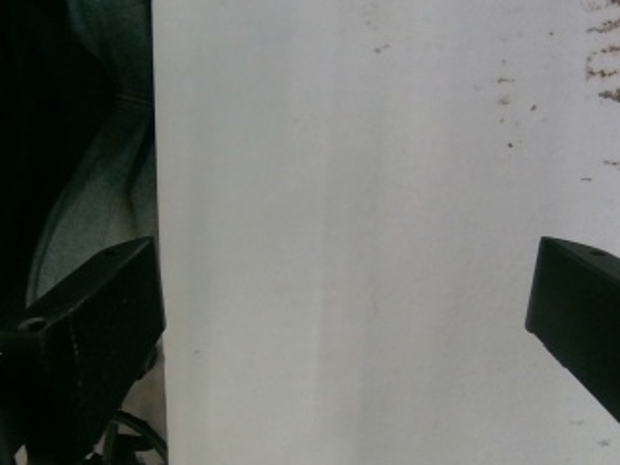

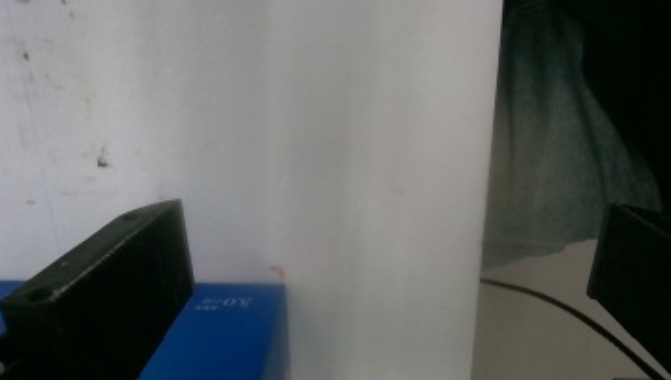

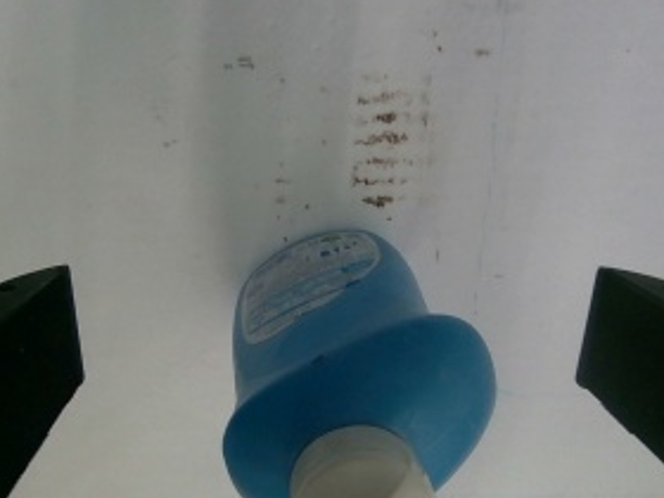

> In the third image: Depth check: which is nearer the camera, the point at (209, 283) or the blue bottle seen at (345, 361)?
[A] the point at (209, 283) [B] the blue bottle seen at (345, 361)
B
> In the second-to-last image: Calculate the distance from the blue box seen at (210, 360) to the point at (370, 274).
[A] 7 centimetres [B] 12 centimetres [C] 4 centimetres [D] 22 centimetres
B
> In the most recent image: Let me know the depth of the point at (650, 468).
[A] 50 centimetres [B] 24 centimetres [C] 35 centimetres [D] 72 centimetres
C
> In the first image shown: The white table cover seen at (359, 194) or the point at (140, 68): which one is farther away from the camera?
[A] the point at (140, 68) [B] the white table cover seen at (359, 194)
A
